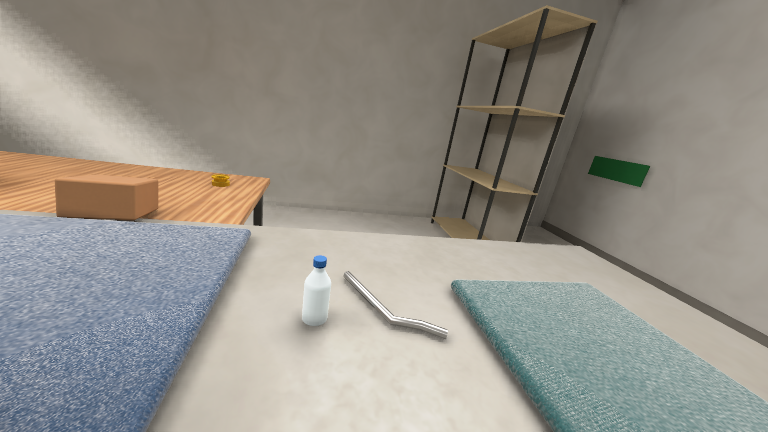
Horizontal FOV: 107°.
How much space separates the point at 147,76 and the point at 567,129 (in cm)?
530.0

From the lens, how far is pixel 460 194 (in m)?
4.213

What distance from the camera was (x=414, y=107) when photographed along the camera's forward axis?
11.932 feet

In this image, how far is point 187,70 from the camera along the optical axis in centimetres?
302.7

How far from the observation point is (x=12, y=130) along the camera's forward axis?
9.546ft

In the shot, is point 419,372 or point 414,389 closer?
point 414,389

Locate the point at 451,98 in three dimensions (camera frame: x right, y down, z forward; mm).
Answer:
(872, -1518, 3691)

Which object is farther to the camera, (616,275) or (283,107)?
(283,107)

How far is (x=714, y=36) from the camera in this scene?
9.178 feet

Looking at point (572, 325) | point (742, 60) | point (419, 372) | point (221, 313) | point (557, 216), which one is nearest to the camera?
point (419, 372)

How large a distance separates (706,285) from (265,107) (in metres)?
4.864

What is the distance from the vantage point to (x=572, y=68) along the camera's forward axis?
251.9 cm

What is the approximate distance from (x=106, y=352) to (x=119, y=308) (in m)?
0.134

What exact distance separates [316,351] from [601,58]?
5147 mm

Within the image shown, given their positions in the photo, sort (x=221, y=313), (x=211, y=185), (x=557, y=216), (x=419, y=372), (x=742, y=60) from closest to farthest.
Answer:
1. (x=419, y=372)
2. (x=221, y=313)
3. (x=211, y=185)
4. (x=742, y=60)
5. (x=557, y=216)

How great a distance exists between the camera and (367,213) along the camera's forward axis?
3991mm

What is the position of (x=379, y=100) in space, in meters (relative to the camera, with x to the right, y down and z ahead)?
(-0.055, -1.424, 3.522)

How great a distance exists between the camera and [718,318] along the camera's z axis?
2614mm

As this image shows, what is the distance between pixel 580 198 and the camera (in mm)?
4067

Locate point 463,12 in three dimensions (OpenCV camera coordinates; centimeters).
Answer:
(93.6, -239.7, 336.5)

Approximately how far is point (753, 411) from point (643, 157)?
3.650 metres

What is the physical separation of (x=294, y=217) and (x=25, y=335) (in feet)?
9.637

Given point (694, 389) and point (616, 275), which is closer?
point (694, 389)
